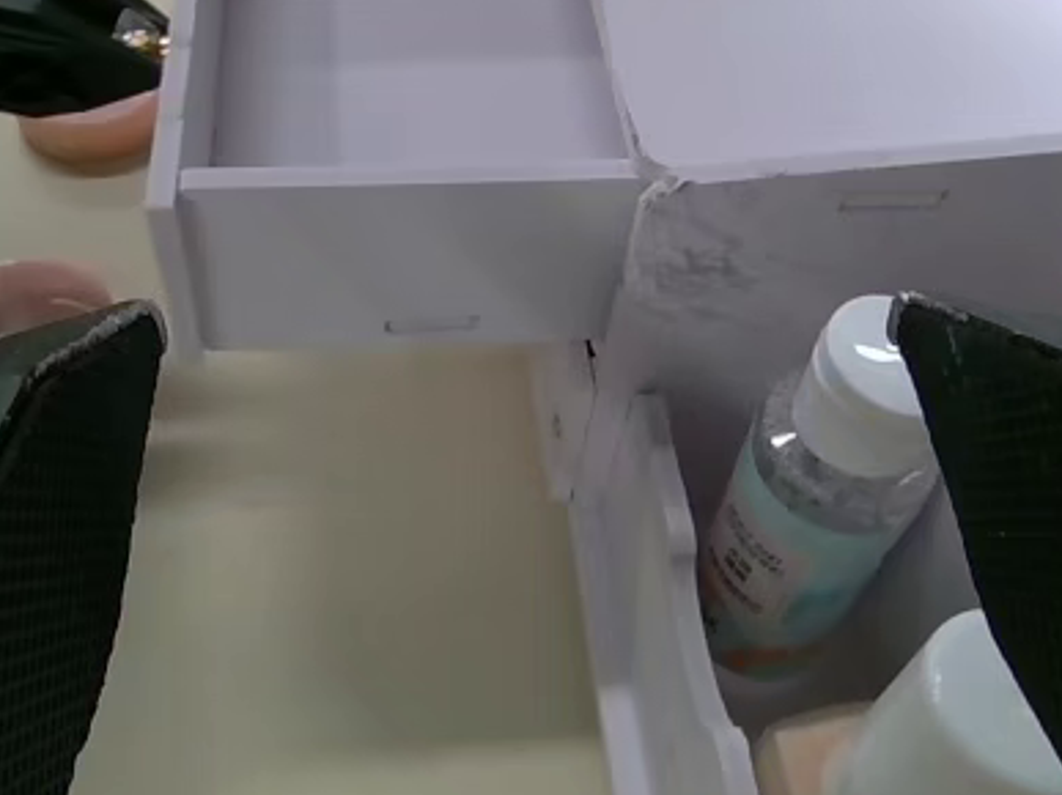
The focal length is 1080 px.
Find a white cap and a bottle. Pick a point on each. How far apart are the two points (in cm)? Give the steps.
White cap: at (860, 420), depth ≈ 16.7 cm
Bottle: at (835, 470), depth ≈ 17.5 cm
Gap across the image ≈ 0.9 cm
Depth gap = 17.5 - 16.7 = 0.8 cm
Distance = sqrt(gap across the image^2 + depth gap^2) = sqrt(0.9^2 + 0.8^2) = 1.2 cm
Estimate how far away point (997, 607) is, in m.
0.086
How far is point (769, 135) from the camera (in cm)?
19.0
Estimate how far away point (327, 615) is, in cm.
24.0
